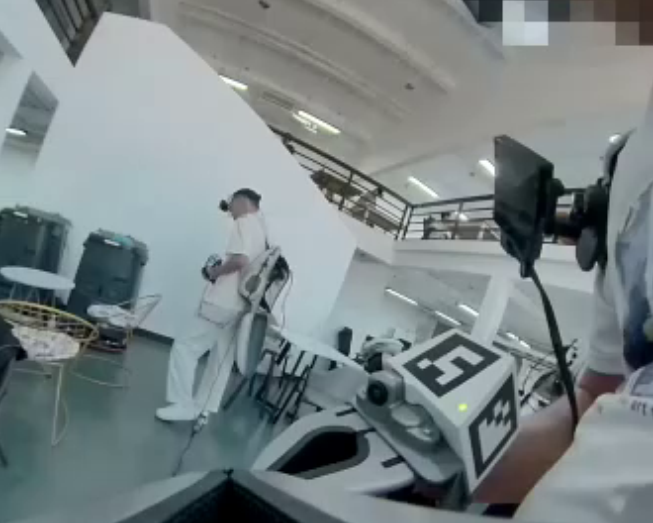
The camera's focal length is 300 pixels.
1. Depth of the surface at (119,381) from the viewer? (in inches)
About 70.3in
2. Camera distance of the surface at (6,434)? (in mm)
About 710mm
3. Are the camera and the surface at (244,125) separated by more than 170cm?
Yep
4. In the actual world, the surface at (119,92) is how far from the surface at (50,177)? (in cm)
About 127.8cm
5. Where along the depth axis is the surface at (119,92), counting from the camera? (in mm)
About 2780mm
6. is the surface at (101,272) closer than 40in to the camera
Nope
